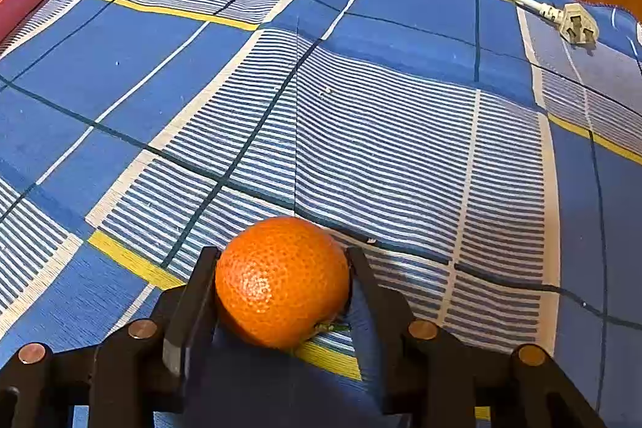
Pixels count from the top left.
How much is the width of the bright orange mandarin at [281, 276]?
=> 0.035 m
